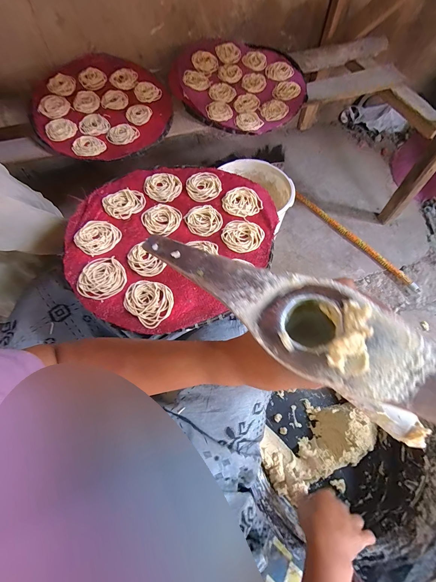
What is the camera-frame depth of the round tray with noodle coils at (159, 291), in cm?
45.6
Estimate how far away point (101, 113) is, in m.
0.673
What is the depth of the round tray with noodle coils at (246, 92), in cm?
76.6
